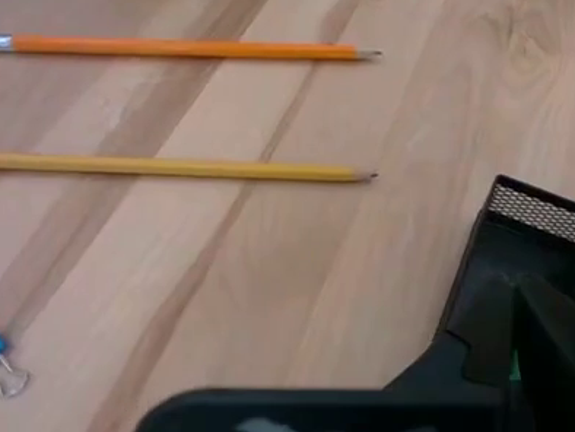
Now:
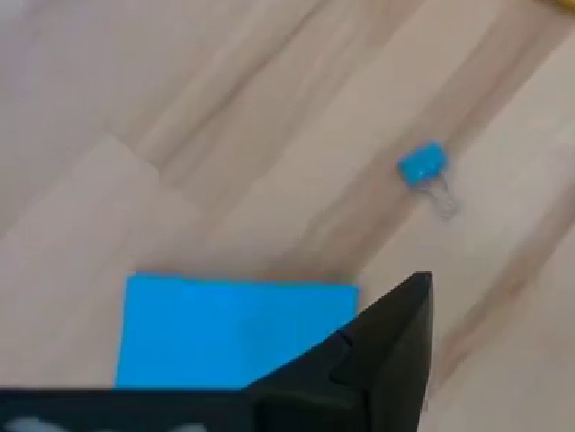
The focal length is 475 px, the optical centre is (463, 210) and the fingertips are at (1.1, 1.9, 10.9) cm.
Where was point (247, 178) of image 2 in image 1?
out of view
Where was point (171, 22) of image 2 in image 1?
out of view
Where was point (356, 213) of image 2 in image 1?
out of view
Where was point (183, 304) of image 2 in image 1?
out of view
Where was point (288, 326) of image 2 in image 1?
out of view
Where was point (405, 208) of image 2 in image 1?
out of view
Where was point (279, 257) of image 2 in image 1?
out of view
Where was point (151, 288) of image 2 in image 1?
out of view
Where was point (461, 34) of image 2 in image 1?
[15, 228]
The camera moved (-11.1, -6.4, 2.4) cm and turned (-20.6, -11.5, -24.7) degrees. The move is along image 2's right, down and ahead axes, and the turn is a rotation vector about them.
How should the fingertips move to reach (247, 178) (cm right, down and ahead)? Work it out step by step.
In image 1: out of view, so can't triangulate
Depth by eye: about 15.7 cm
Right of the camera = (x - centre x) * depth / focal length = (247 - 463) * 15.7 / 475 = -7.1 cm
Down from the camera = (y - centre y) * depth / focal length = (178 - 210) * 15.7 / 475 = -1.1 cm
From the fingertips = (right, down, depth) - fingertips = (-7.1, -1.1, 15.7) - (1.1, 1.9, 10.9) = (-8.2, -3.0, 4.8) cm
If I closed now, would that point be between the fingertips? no
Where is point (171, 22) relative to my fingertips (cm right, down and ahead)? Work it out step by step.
In image 1: out of view, so can't triangulate
Depth by eye: about 15.7 cm
Right of the camera: about -9.8 cm
Down from the camera: about -6.3 cm
From the fingertips = (right, down, depth) - fingertips = (-9.8, -6.3, 15.7) - (1.1, 1.9, 10.9) = (-10.9, -8.2, 4.8) cm
If I closed now, would that point be between the fingertips? no
